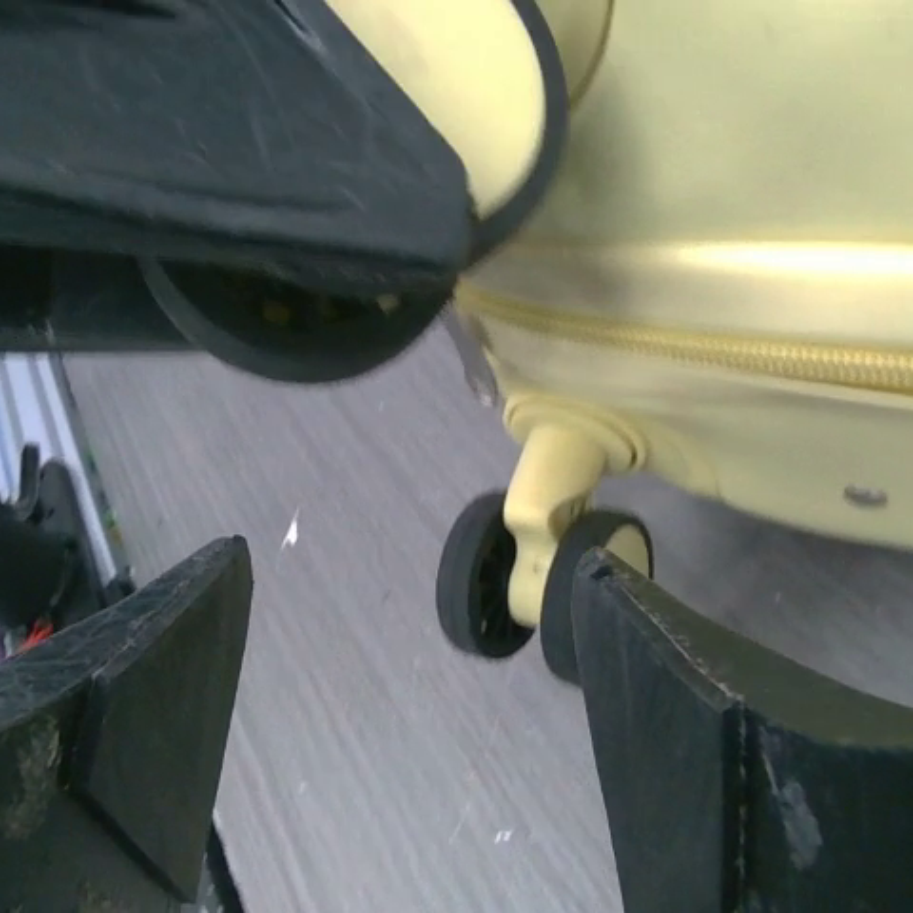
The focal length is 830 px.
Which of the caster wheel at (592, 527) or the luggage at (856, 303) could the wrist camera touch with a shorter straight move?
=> the luggage
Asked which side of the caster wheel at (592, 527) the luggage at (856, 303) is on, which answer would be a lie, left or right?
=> left
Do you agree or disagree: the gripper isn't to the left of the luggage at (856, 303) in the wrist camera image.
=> disagree
